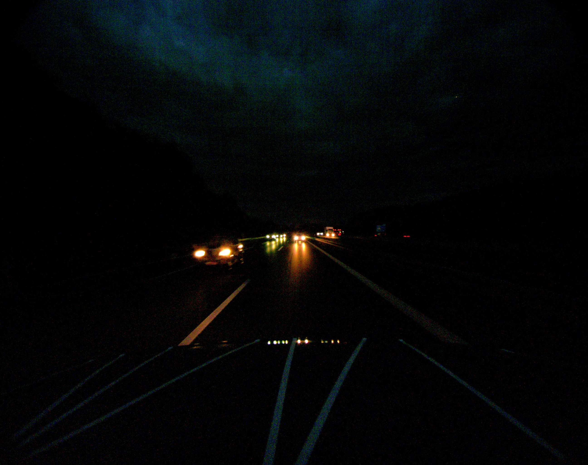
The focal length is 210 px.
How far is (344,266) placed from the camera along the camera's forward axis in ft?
32.1

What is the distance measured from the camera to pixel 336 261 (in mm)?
11390

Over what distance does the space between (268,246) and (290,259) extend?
1291 cm

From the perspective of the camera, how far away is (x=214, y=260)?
8524 mm

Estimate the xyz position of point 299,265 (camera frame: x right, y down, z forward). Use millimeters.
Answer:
(196, 1544, 10469)

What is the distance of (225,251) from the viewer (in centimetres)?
881

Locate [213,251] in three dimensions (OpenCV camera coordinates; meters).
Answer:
(-3.53, 0.71, 8.88)

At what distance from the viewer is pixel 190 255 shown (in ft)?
56.0

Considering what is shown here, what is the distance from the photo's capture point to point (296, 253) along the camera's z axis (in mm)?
15900

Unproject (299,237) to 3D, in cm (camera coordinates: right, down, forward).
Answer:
(88, 49, 3965)

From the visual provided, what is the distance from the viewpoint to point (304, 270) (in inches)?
360

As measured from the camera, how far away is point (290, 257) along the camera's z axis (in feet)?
44.9

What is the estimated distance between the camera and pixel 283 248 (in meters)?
21.2

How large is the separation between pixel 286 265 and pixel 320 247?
1163 centimetres
